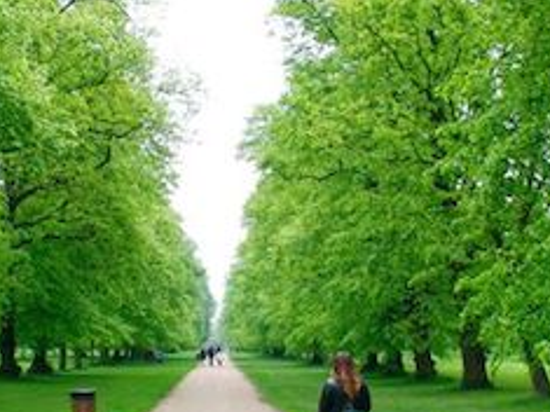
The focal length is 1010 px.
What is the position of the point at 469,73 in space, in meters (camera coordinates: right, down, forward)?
(3.75, -2.55, 20.10)

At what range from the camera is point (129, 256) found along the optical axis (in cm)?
3870

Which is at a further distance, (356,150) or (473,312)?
(356,150)

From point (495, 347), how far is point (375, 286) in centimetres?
1043

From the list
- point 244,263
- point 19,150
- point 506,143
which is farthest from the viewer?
point 244,263

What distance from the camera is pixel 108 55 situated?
34.3 meters

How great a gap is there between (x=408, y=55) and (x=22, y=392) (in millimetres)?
17118

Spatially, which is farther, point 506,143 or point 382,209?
point 382,209

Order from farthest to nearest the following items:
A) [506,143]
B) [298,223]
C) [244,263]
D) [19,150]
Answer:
[244,263]
[298,223]
[19,150]
[506,143]

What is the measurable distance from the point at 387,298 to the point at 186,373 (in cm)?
3116

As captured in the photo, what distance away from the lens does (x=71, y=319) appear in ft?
131

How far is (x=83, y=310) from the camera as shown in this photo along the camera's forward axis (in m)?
38.3

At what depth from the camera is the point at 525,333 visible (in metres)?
18.9

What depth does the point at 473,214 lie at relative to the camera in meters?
23.3

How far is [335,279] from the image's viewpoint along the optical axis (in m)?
32.3

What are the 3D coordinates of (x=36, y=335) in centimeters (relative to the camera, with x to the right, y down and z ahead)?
(-1028, 559, 4290)

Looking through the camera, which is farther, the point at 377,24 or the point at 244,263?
the point at 244,263

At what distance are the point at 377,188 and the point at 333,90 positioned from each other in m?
4.72

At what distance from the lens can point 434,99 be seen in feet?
98.1

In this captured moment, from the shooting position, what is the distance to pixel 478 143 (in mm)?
20330

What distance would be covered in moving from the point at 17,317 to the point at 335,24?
1848cm

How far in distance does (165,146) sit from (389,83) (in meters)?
12.1

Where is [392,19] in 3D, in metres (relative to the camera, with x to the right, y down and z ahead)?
(3.05, -4.88, 27.16)
